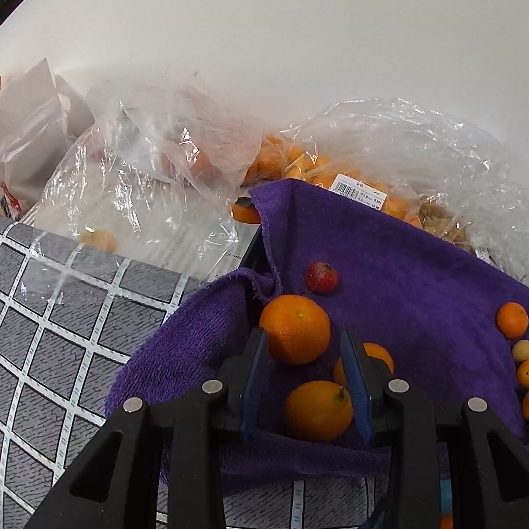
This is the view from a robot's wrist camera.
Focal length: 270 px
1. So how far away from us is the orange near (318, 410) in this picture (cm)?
It's roughly 9.7 cm from the lens.
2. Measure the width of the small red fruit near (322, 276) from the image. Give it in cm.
roughly 2.3 cm
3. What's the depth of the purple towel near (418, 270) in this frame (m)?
It's 0.244 m away.
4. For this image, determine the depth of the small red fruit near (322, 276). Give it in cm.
That's 17.9 cm.
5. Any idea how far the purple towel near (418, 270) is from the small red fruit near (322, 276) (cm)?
11.8 cm or so.
